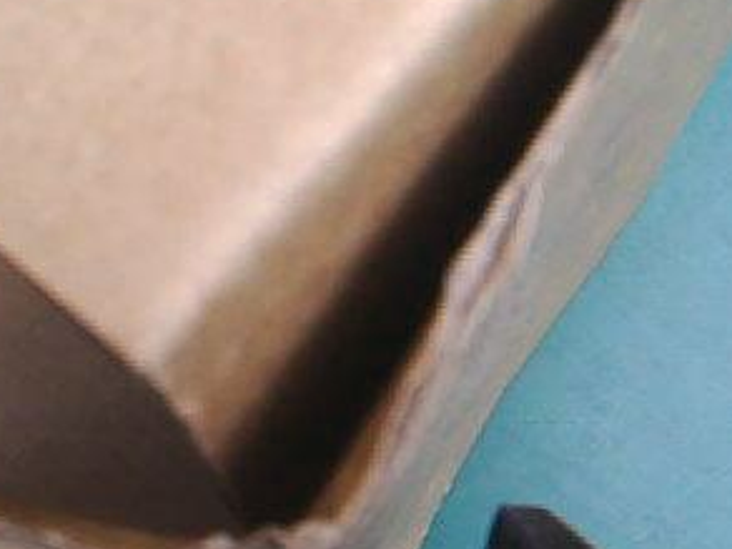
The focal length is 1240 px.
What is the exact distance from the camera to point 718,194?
0.862ft

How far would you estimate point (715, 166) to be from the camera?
0.264 m

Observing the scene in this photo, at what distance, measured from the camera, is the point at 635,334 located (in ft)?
0.845

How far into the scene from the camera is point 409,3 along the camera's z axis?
6.9cm

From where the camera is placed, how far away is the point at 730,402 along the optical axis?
0.254 m

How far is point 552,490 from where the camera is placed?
252 millimetres

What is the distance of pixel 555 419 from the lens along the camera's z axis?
0.255m

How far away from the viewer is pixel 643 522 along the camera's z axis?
25.0cm
